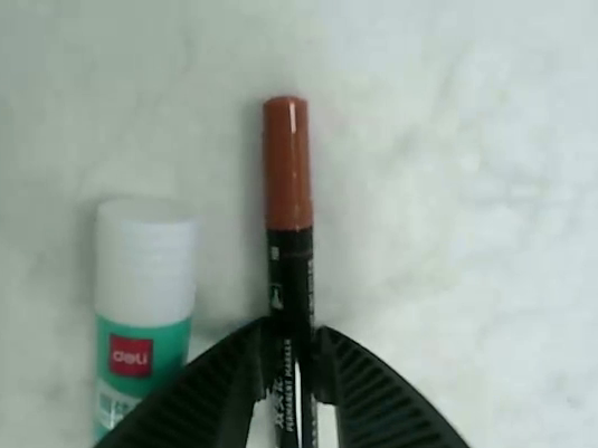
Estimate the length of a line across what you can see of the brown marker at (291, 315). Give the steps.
Physical span ≈ 1.1 cm
Endpoints: (271, 316), (313, 315)
Span in pixels = √((313 − 271)² + (316 − 315)²) = 42 px
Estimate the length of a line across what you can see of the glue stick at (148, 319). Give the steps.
Physical span ≈ 2.1 cm
Endpoints: (97, 319), (191, 320)
Span in pixels = √((191 − 97)² + (320 − 319)²) = 94 px
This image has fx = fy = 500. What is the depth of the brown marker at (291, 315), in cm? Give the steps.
Distance = focal length × physical span / span in pixels = 500 × 1.1 / 42 = 13.1 cm
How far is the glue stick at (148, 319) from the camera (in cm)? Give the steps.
Distance = focal length × physical span / span in pixels = 500 × 2.1 / 94 = 11.2 cm
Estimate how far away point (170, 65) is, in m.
0.110
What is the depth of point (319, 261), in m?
0.132
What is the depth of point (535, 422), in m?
0.150
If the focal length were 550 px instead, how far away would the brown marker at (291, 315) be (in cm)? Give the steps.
Distance = focal length × physical span / span in pixels = 550 × 1.1 / 42 = 14.4 cm
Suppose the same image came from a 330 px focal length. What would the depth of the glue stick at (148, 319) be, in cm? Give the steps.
Distance = focal length × physical span / span in pixels = 330 × 2.1 / 94 = 7.4 cm
